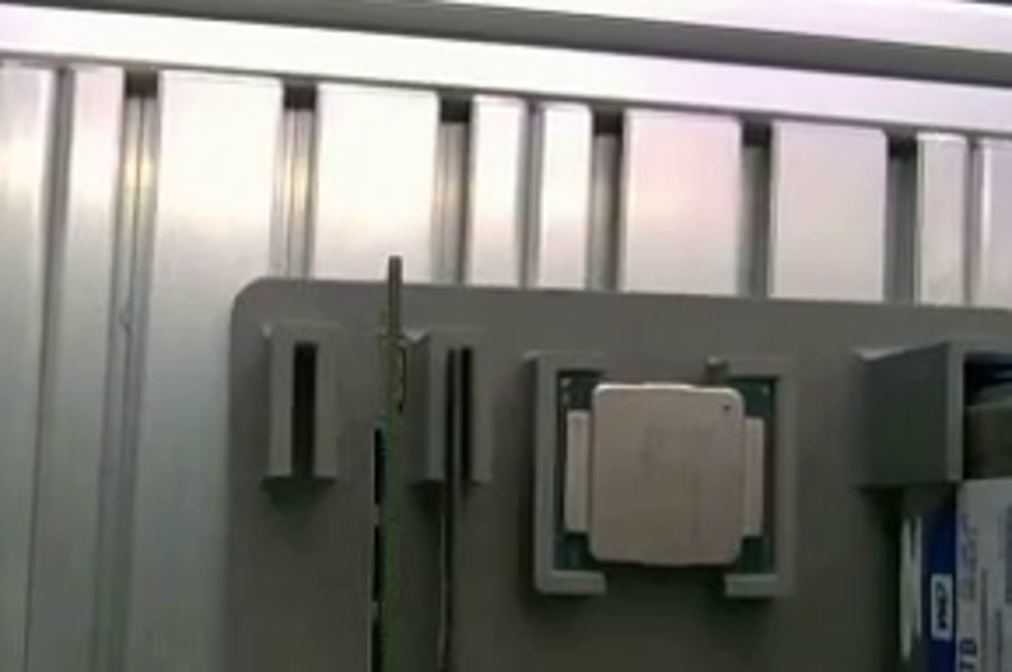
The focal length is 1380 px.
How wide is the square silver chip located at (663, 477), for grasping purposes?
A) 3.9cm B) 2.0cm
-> A
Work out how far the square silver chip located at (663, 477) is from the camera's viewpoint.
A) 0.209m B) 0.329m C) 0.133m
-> B
